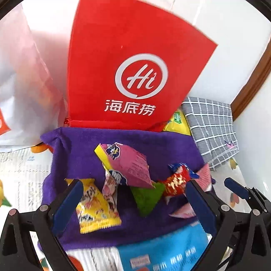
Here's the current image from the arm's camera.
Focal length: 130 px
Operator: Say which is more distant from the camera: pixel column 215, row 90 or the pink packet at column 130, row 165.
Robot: pixel column 215, row 90
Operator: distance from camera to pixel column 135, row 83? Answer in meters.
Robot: 0.191 meters
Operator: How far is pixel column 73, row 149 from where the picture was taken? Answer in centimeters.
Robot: 22.8 centimeters
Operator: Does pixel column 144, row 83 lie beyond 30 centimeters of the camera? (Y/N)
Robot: N
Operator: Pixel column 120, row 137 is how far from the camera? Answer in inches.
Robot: 10.4 inches
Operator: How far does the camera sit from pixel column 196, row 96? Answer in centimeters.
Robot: 42.0 centimeters
